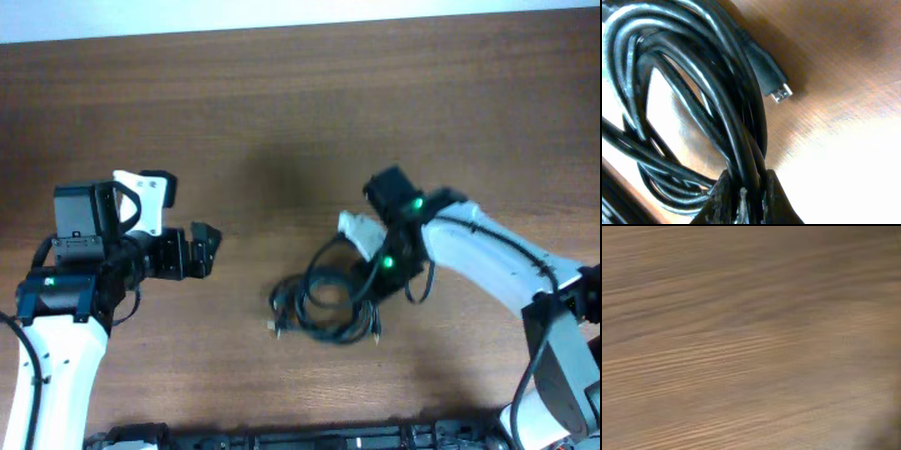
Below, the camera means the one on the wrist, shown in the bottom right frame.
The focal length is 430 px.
The range from the camera to the point at (718, 309) is 26.7cm.
The point at (727, 341) is at a depth of 26.6cm.
The point at (652, 267) and the point at (673, 323) are 3.6cm apart.
The camera is separated from the point at (799, 375) by 27.1cm.
